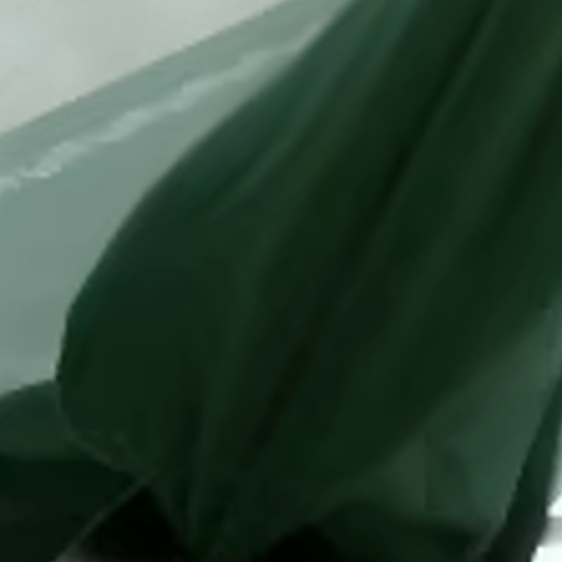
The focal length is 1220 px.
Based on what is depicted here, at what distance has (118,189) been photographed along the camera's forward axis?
1.644 ft

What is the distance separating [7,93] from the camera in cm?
48.4

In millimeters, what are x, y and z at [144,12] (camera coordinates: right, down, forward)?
(-58, -113, 516)

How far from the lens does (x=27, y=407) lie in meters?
0.463

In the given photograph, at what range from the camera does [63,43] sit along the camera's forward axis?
1.633ft

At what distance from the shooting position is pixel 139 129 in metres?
0.509

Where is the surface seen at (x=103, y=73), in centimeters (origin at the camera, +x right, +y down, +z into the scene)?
(-7.3, -8.6, 50.5)

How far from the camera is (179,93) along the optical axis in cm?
52.0

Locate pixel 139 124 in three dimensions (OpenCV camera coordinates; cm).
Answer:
(-5.9, -6.6, 50.9)

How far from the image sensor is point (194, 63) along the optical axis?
52.5 centimetres

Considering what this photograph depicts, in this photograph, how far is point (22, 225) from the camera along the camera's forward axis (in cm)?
47.9

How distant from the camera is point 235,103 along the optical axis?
0.531m
